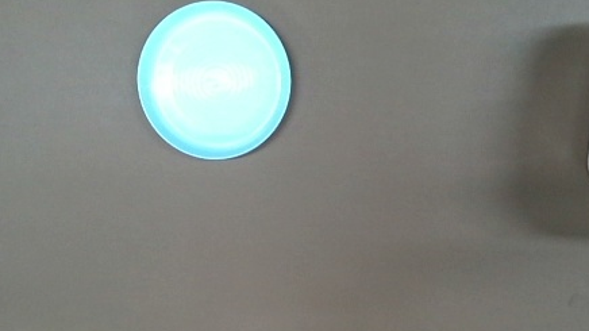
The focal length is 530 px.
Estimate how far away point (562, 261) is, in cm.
66.6
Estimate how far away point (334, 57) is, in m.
0.633
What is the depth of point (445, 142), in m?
0.645
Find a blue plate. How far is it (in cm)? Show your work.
Location: (215, 72)
Edge pixels: (213, 2), (213, 158)
Span in the image = 158 - 2 = 156 px
Real span ≈ 18.4 cm
Distance from the camera = focal length × real span / span in the image = 530 × 18.4 / 156 = 62.5 cm
